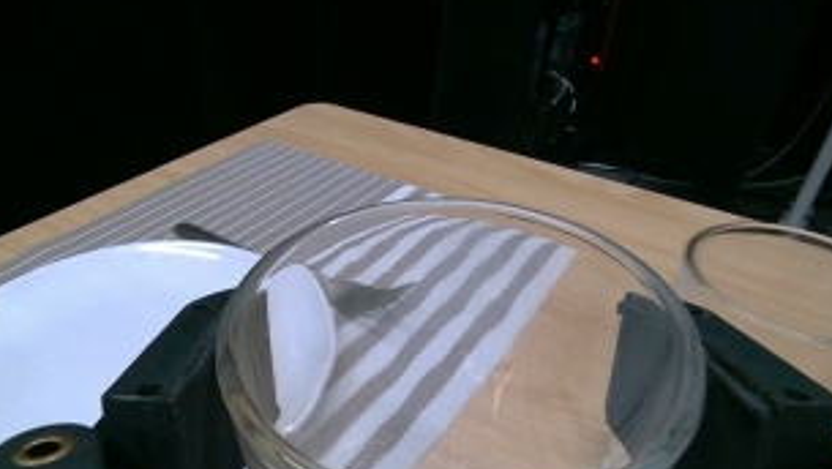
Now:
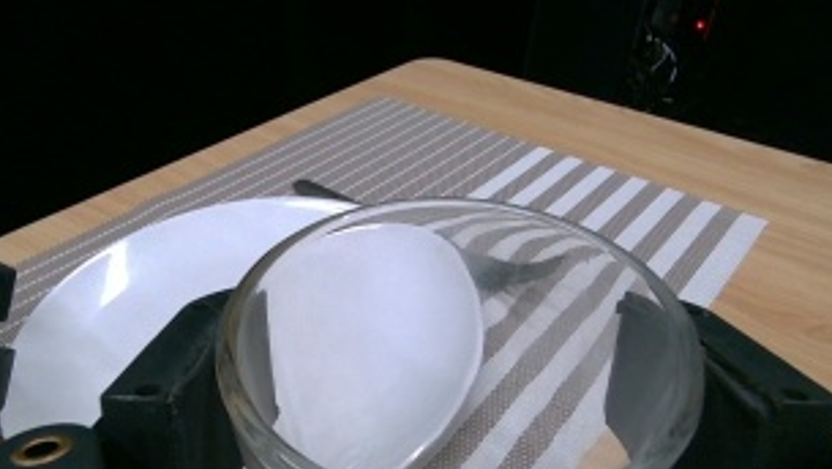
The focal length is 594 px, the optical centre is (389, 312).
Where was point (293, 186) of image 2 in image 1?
[174, 229]
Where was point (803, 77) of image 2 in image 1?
[685, 107]
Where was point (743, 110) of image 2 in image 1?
[638, 137]
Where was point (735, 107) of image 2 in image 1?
[631, 134]
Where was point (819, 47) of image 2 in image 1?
[696, 80]
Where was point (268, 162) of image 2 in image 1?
[154, 206]
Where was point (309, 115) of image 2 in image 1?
[196, 161]
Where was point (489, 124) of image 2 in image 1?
[363, 165]
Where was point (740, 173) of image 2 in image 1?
[578, 203]
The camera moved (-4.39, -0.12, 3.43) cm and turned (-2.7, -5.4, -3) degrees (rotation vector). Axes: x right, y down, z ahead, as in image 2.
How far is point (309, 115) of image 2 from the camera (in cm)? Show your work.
Match in image 1: (196, 161)
Lens distortion: small
With the camera's turn undone = (196, 161) rotated by (2.7, 5.4, 3) degrees = (263, 127)
Shift in x = 263 − 309 = -46 px
Pixels from centre = 263 − 389 = -126 px
Depth = (focal length × move right − pixels from centre × move ahead) / shift = (594 × (-4.39) − (-126) × 3.43) / (-46) = (-2607.66 − (-432.18)) / (-46) = -2175.48 / (-46) = 47.3 cm
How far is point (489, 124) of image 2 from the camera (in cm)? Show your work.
Match in image 1: (363, 165)
Lens distortion: small
With the camera's turn undone = (363, 165) rotated by (2.7, 5.4, 3) degrees = (428, 135)
Shift in x = 428 − 489 = -61 px
Pixels from centre = 428 − 389 = 39 px
Depth = (focal length × move right − pixels from centre × move ahead) / shift = (594 × (-4.39) − 39 × 3.43) / (-61) = (-2607.66 − 133.77) / (-61) = -2741.43 / (-61) = 44.9 cm
